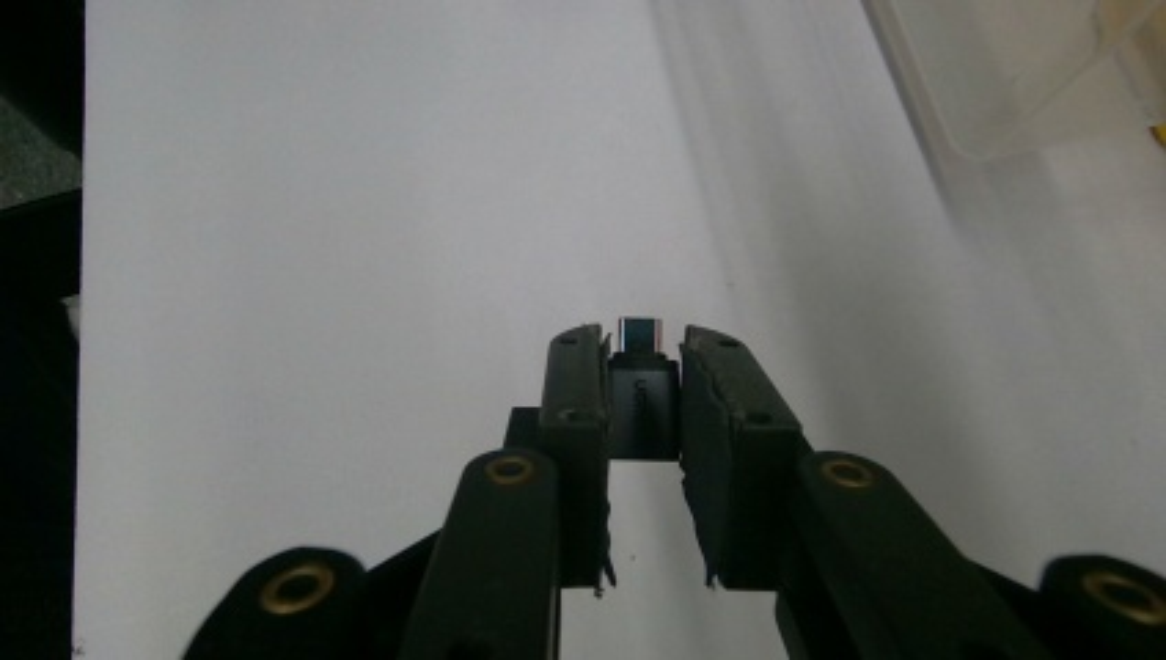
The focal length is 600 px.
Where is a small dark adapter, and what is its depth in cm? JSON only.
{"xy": [642, 369], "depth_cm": 8.8}
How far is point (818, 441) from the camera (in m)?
0.148
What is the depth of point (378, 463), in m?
0.150
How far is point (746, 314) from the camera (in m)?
0.157
